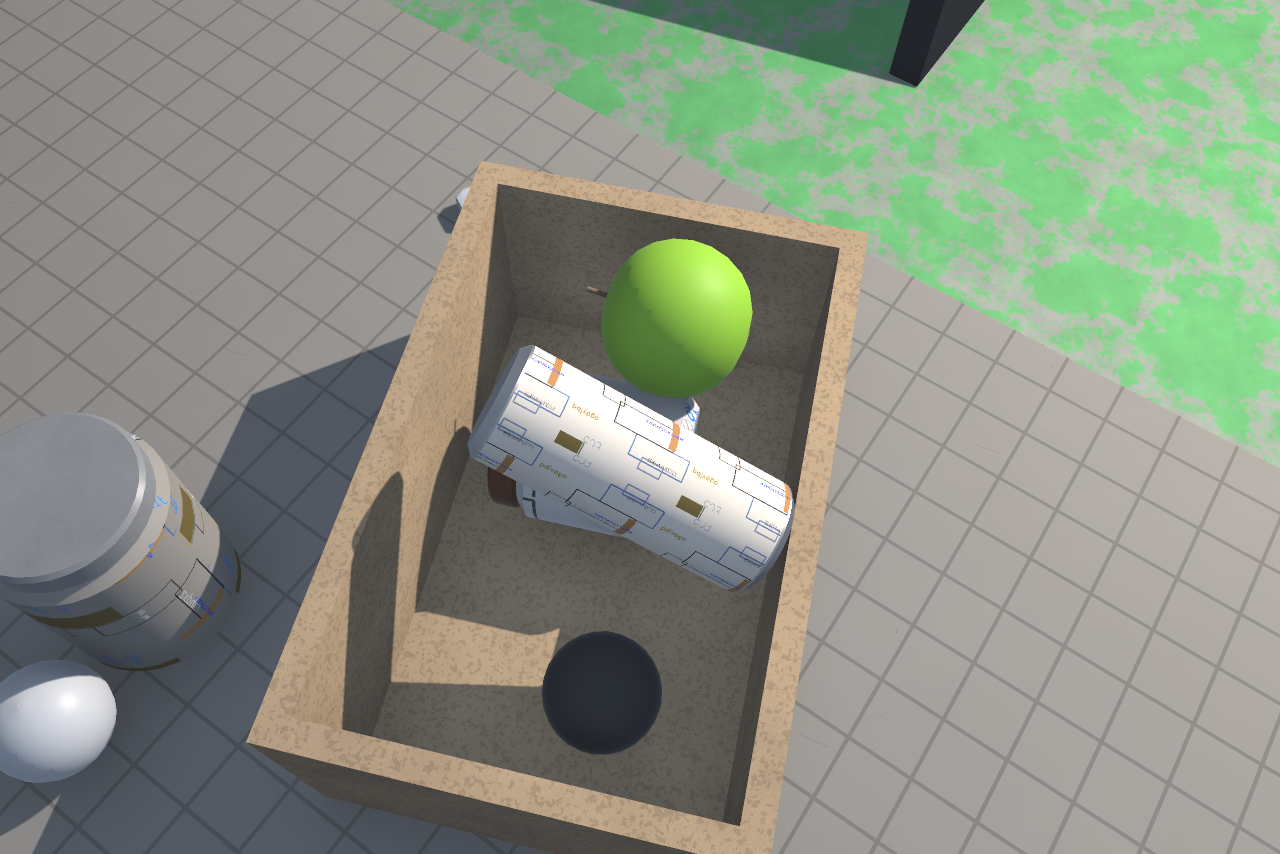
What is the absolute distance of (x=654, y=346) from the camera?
477 millimetres

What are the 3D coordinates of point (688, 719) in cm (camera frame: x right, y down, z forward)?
(2.4, 14.5, 51.6)

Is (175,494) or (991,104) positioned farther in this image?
(991,104)

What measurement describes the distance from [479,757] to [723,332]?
236 millimetres

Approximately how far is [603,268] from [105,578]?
0.286 metres

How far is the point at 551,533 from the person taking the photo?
562 mm

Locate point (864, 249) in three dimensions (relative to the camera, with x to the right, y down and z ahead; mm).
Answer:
(110, -87, 511)

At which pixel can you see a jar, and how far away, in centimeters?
[109,544], 42.8 centimeters

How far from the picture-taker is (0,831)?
1.603 ft

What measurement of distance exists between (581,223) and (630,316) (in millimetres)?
86

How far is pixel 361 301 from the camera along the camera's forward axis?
25.09 inches

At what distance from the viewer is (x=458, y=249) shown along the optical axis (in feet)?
1.664

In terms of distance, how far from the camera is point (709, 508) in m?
0.423

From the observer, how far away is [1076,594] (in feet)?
1.815

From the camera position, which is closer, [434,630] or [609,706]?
[609,706]

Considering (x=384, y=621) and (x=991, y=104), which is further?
(x=991, y=104)

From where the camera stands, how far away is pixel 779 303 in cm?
56.1

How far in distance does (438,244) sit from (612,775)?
1.128 ft
